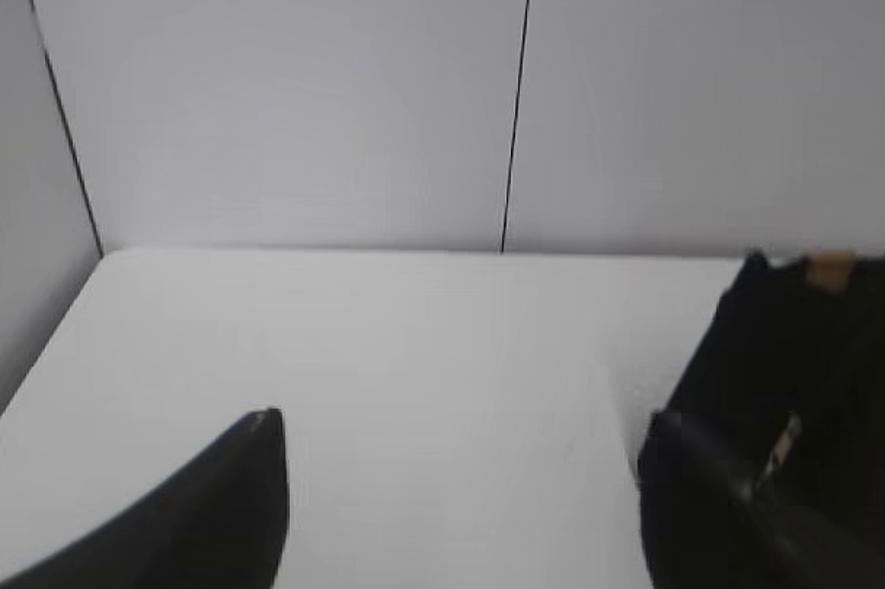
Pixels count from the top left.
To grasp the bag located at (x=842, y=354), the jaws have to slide right.
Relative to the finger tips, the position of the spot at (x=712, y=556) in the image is lower.
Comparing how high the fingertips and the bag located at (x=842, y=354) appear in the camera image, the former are lower.
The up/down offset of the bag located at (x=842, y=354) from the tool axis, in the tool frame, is 8.7cm down.
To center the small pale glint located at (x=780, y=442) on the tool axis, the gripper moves 16.7cm to the right and 14.2cm down.
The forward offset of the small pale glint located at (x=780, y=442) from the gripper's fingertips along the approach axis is 21.5cm.
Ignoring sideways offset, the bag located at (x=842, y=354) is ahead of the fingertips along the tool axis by 20.7cm.
